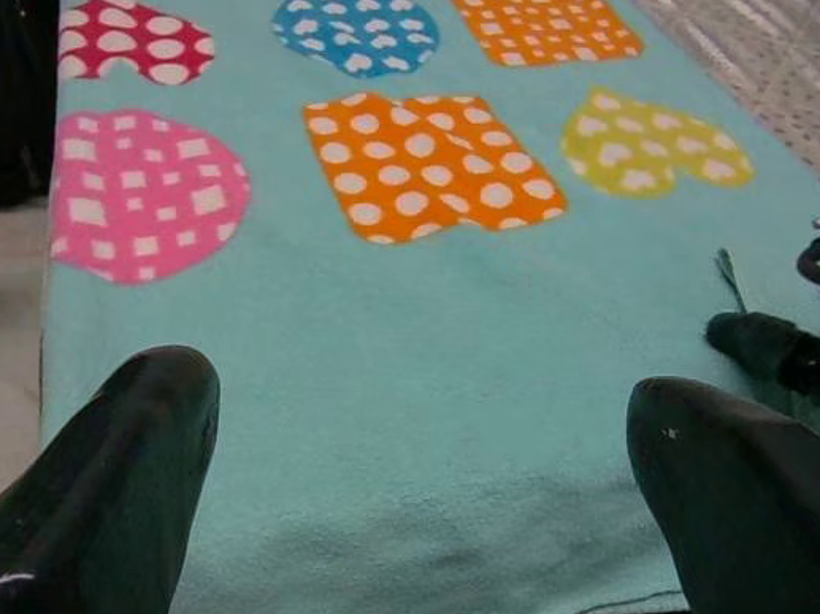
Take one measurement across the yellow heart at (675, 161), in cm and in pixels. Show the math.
Real size ≈ 12.2 cm
Edges: (565, 129), (746, 182)
Size in the image = √((746 − 565)² + (182 − 129)²) = 189 px
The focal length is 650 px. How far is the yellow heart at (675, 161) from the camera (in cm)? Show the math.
Distance = focal length × real size / size in the image = 650 × 12.2 / 189 = 42.0 cm
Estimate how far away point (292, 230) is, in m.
0.355
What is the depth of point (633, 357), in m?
0.316
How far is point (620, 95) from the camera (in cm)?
47.7
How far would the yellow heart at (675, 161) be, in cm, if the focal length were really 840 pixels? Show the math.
Distance = focal length × real size / size in the image = 840 × 12.2 / 189 = 54.2 cm
